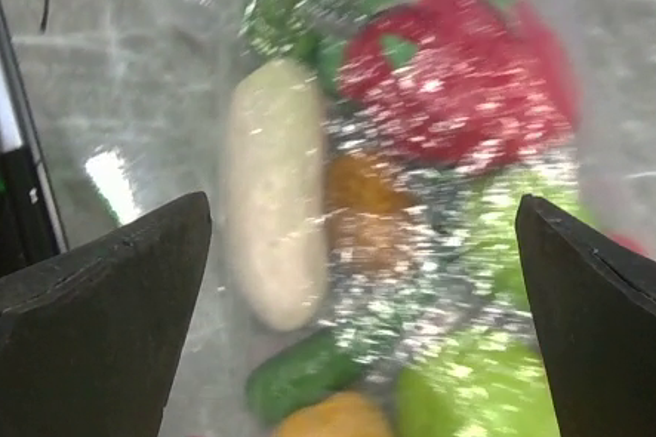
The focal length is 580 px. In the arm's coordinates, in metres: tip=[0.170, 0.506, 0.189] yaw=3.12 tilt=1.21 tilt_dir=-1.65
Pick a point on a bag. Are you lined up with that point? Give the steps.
Bag: pixel (375, 94)
Spot straight below the gripper: (335, 269)
Offset right in the picture ≈ 0.015 m
Offset up in the picture ≈ 0.076 m
Picture right, in the arm's axes = (cos(yaw), sin(yaw)) = (cos(3.12), sin(3.12)) = (-1.000, 0.022)
Picture up, in the arm's axes = (-sin(yaw), cos(yaw)) = (-0.022, -1.000)
Move = offset right × picture right + offset up × picture up = 0.015 × (-1.000, 0.022) + 0.076 × (-0.022, -1.000) = (-0.017, -0.076) m
New position = tip + move = (0.170, 0.506) + (-0.017, -0.076) = (0.153, 0.430) m
Distance to move = √((-0.017)² + (-0.076)²) = 0.078 m
Lined up (within 0.02 m)? 0.078 ≥ 0.02, so no
